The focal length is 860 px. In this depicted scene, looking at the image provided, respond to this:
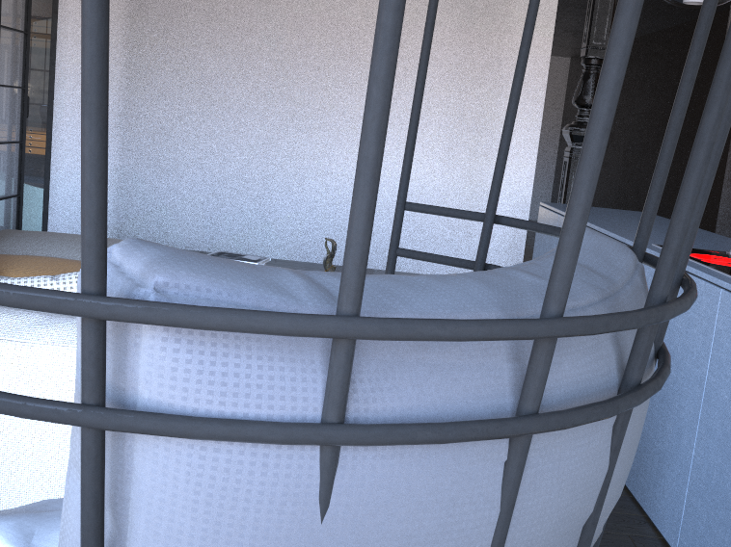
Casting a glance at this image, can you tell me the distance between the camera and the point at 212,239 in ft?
23.1

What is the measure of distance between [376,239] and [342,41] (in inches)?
63.5

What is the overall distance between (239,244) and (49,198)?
162cm

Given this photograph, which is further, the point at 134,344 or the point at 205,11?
the point at 205,11

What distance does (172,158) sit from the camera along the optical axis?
6923 mm

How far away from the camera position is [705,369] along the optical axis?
8.23ft

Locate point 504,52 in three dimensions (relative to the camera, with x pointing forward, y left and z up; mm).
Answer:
(6799, -1104, 1757)

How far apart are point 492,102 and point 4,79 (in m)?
3.65

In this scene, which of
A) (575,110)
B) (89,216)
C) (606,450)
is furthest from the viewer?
(575,110)

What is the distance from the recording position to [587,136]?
1.44 feet

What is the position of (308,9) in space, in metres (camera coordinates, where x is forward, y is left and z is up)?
(6.73, 0.46, 2.10)

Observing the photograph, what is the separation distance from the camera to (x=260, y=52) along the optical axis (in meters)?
6.78

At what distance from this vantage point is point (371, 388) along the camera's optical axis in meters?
0.45

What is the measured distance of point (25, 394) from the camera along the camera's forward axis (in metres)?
1.85

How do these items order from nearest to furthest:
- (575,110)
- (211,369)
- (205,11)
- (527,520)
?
1. (211,369)
2. (527,520)
3. (205,11)
4. (575,110)

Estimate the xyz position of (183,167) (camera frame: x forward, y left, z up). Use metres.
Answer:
(6.94, 1.49, 0.87)

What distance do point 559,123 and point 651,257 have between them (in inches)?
488

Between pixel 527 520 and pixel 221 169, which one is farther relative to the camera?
pixel 221 169

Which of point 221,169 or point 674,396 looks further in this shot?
point 221,169

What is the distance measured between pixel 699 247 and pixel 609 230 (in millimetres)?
388

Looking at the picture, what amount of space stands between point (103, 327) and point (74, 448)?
0.11 meters

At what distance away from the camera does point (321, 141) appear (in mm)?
6908

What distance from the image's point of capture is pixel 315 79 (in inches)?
269
